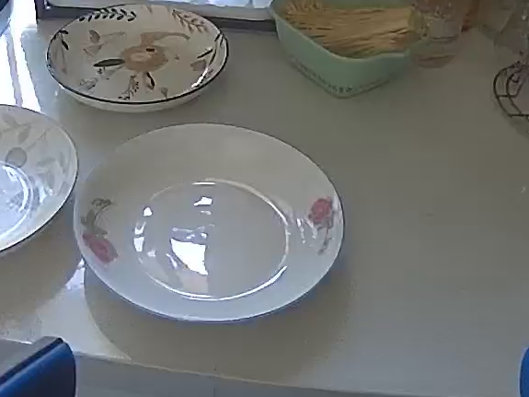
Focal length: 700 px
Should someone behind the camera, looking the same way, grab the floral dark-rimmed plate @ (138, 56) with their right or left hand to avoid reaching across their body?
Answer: left
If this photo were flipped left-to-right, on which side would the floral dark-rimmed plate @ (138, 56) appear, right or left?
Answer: right
